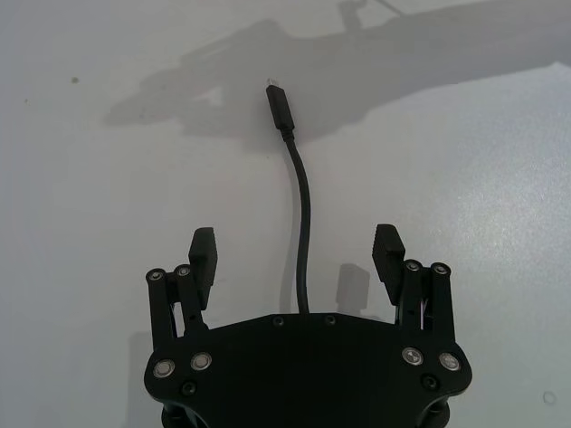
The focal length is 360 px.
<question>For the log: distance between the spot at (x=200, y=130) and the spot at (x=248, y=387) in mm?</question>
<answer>About 206 mm, straight-line.</answer>
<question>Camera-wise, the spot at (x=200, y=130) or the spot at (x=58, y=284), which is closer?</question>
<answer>Looks like the spot at (x=58, y=284).</answer>
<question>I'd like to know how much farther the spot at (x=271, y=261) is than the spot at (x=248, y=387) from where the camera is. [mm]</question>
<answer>124 mm, approximately.</answer>
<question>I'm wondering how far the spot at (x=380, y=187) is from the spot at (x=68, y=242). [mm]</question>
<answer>approx 207 mm</answer>
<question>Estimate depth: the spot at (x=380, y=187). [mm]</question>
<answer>Approximately 228 mm.</answer>
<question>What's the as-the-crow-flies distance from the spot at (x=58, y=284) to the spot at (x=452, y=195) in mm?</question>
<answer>My estimate is 252 mm.</answer>
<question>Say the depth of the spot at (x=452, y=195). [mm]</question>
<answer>The camera is 220 mm from the spot at (x=452, y=195).</answer>
